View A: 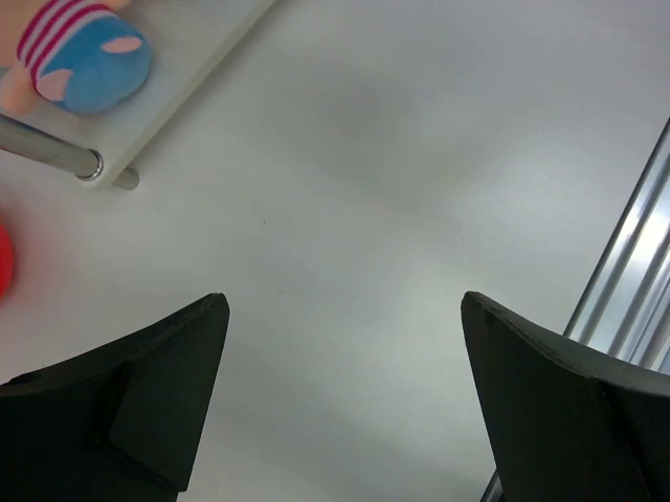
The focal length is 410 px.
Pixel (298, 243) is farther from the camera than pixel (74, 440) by 0.359 metres.
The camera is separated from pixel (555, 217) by 0.410 metres.
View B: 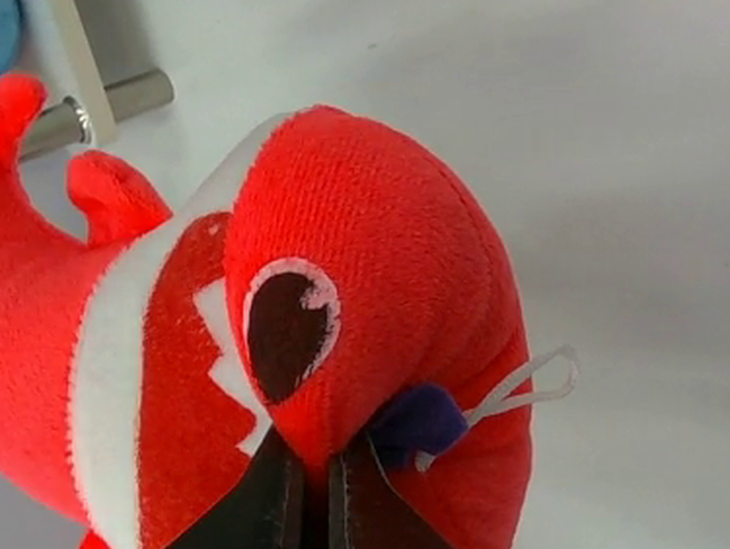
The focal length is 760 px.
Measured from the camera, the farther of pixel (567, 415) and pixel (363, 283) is pixel (567, 415).
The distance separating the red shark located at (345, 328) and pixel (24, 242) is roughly 0.116 metres.
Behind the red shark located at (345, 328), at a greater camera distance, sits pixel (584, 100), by 0.169 metres.
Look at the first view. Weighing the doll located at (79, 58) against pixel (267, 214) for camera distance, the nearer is the doll located at (79, 58).
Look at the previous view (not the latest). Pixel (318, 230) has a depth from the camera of 0.426 metres.
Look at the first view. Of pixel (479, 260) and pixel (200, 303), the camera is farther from pixel (479, 260).
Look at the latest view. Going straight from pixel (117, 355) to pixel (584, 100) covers 0.207 metres.
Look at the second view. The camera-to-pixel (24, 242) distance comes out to 0.197 metres.
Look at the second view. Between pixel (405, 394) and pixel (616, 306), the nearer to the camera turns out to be pixel (405, 394).
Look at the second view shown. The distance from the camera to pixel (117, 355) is 0.155 metres.
